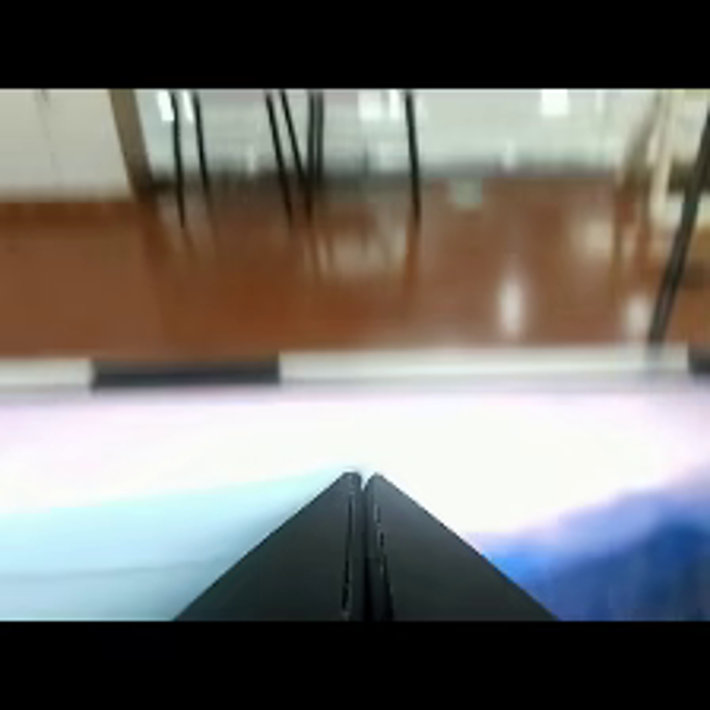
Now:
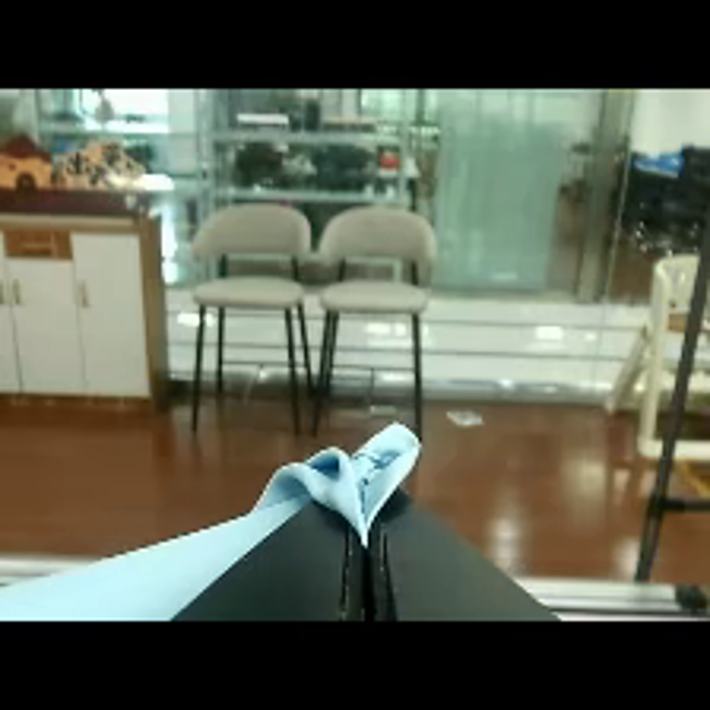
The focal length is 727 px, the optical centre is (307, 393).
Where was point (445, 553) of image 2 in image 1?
on the gripper
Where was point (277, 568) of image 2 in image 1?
on the gripper
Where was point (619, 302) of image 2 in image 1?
out of view
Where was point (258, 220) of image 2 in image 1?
out of view
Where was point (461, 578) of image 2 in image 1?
on the gripper
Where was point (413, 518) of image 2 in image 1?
on the gripper
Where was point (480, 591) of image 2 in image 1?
on the gripper
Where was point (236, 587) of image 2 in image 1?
on the gripper
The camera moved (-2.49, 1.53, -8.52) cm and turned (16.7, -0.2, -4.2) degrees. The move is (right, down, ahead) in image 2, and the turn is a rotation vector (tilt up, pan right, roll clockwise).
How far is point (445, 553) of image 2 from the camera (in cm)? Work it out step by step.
In image 1: it moves with the camera, so can't triangulate
Estimated depth ≈ 12.7 cm
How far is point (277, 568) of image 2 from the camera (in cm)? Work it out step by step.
In image 1: it moves with the camera, so can't triangulate
Estimated depth ≈ 11.8 cm
